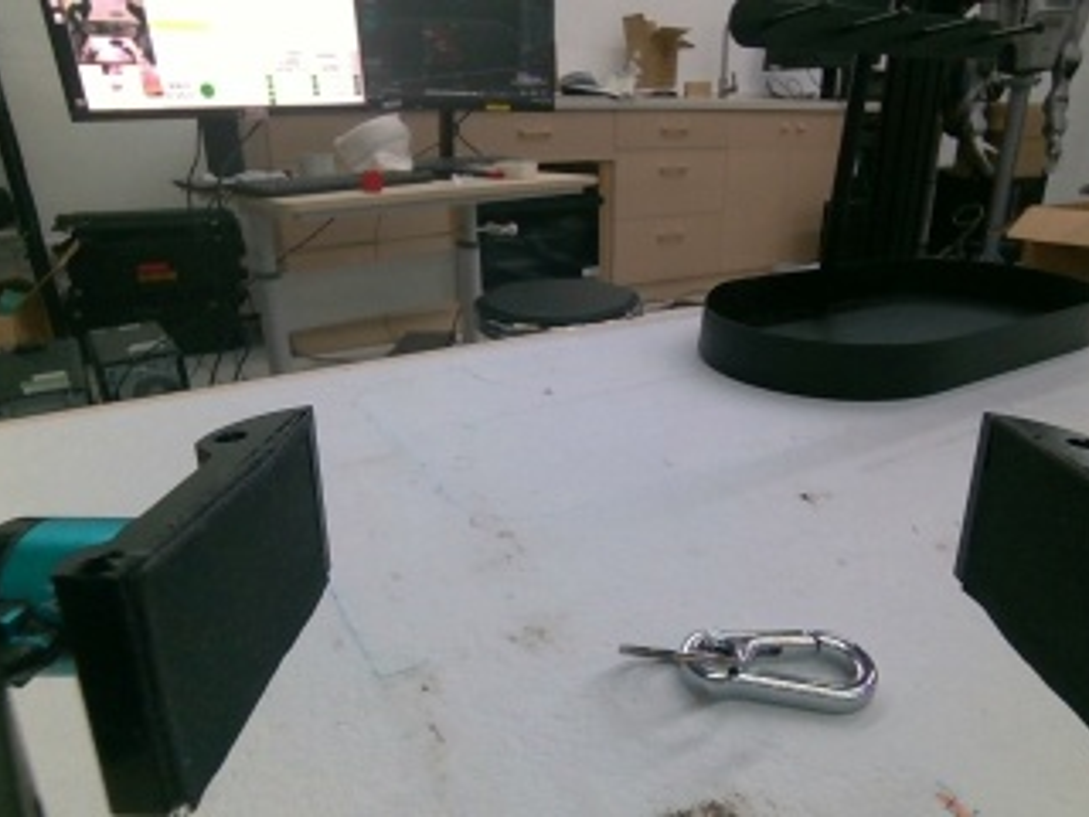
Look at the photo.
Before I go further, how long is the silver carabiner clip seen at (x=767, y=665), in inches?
The real-world length of the silver carabiner clip seen at (x=767, y=665) comes to approximately 2.6 inches.
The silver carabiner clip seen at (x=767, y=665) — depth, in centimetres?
The distance between the lens and the silver carabiner clip seen at (x=767, y=665) is 19.5 centimetres.
